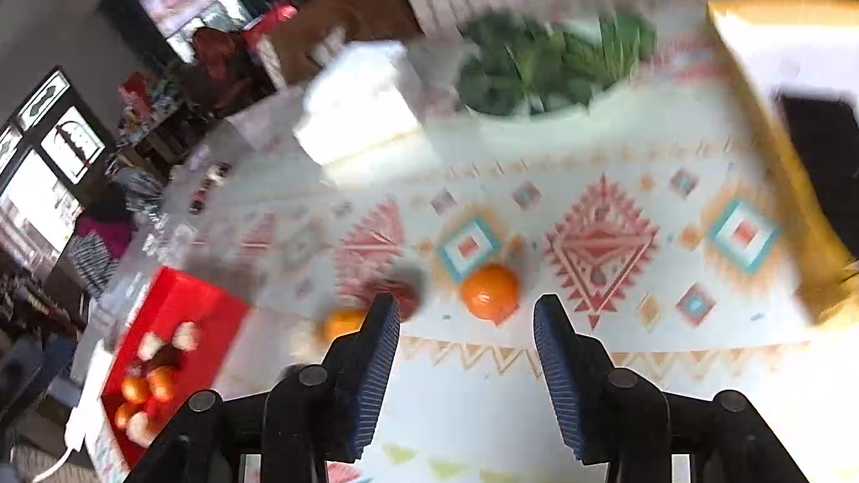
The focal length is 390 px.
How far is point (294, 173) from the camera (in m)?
0.469
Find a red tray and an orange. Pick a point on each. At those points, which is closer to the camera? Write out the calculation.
Red tray: at (179, 297), depth ≈ 39.7 cm
Orange: at (488, 292), depth ≈ 20.3 cm
Compare the depths: 20.3 < 39.7
Answer: orange
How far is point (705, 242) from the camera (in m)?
0.192
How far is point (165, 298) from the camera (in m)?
0.410
